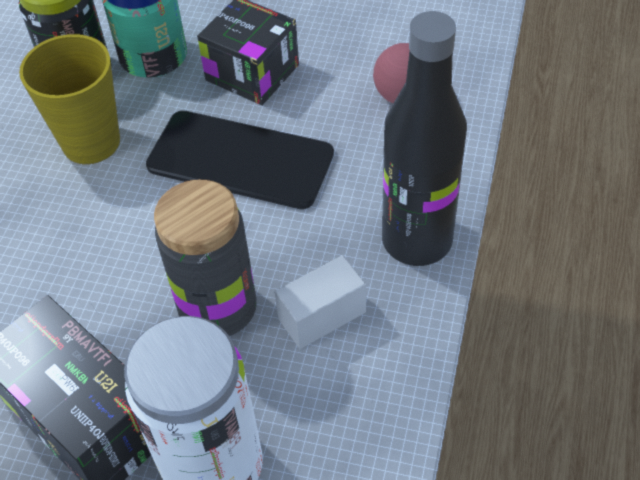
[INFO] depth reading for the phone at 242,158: 85.8 centimeters
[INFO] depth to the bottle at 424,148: 67.7 centimeters
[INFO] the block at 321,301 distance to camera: 72.5 centimeters
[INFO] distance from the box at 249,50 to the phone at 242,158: 9.9 centimeters
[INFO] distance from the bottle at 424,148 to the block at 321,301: 14.1 centimeters
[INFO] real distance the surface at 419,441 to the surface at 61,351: 26.5 centimeters
